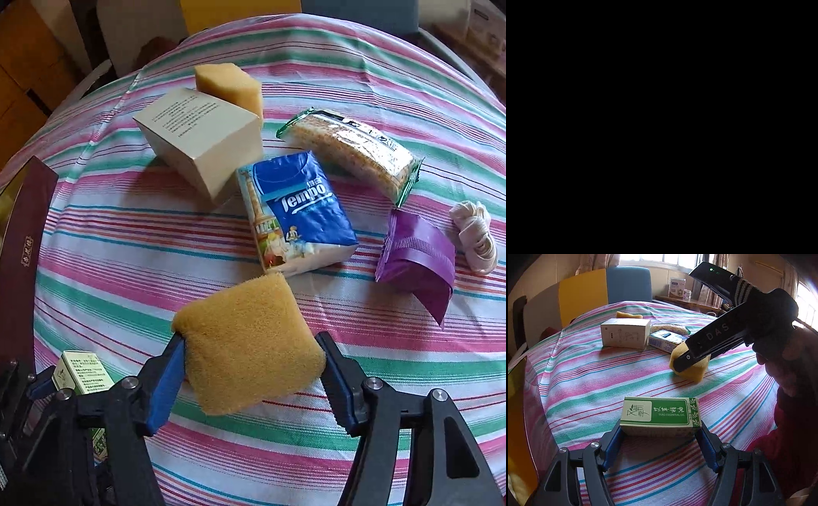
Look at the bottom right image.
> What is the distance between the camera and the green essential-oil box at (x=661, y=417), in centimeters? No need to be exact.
10 centimeters
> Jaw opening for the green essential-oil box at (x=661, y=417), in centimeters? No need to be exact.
4 centimeters
